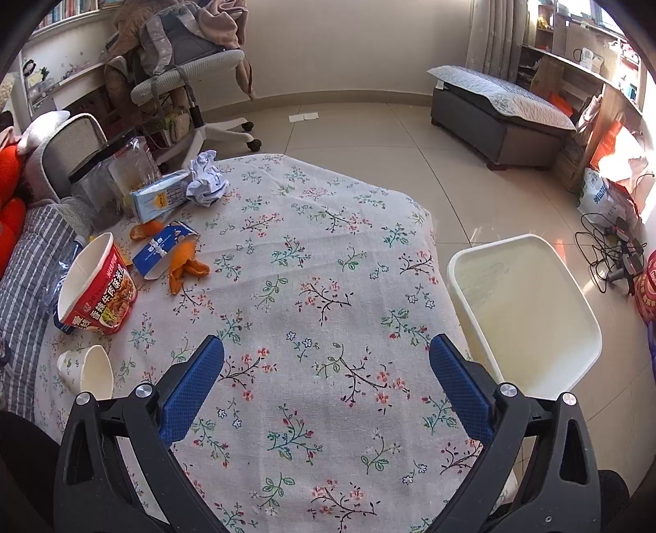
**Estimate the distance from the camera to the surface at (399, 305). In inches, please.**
about 9.4 in

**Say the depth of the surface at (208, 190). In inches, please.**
about 13.6 in

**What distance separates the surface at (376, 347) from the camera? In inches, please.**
about 8.6 in

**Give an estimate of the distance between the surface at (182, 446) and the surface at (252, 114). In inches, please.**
about 71.0 in

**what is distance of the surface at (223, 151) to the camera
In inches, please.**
about 42.7 in

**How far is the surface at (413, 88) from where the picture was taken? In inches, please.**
about 54.3 in

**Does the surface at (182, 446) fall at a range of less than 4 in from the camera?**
no

